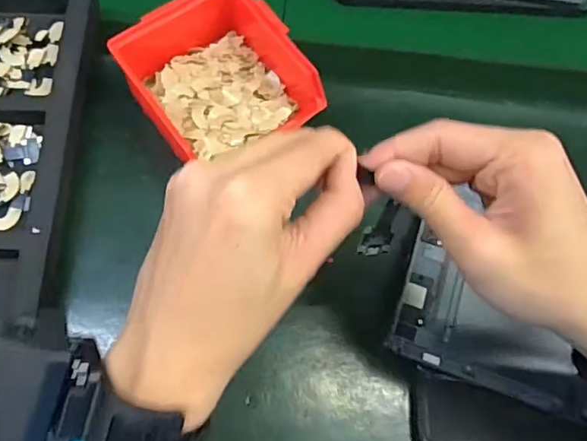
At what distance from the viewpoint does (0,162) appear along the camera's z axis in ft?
1.363

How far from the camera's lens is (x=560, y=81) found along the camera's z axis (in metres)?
0.519

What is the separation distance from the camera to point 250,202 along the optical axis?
206 mm

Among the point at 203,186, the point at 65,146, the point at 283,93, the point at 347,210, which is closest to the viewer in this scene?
the point at 203,186

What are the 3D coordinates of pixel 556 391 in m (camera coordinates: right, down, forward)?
(0.176, 0.115, 0.389)

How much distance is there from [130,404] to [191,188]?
95 millimetres

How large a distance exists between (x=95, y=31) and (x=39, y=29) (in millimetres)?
51

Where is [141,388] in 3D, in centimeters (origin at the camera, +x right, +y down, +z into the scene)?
(-6.5, 7.0, 22.7)

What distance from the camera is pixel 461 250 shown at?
10.17 inches

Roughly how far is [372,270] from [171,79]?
0.224 meters

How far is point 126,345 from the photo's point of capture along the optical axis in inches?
9.32

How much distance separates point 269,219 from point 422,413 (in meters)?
0.236

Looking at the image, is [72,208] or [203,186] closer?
[203,186]

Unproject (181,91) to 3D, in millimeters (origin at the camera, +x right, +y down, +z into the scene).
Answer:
(-94, -108, 439)

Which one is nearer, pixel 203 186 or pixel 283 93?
pixel 203 186

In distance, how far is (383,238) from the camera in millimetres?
311

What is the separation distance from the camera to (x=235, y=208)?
0.671 feet

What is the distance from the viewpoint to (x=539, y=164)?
250 millimetres

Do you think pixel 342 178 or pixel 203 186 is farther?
pixel 342 178

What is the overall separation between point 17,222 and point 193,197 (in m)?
0.249

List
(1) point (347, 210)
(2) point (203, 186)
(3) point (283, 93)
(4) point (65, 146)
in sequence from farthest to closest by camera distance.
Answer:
1. (3) point (283, 93)
2. (4) point (65, 146)
3. (1) point (347, 210)
4. (2) point (203, 186)

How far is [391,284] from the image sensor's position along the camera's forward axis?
0.402 meters

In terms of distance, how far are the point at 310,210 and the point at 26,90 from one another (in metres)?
0.314
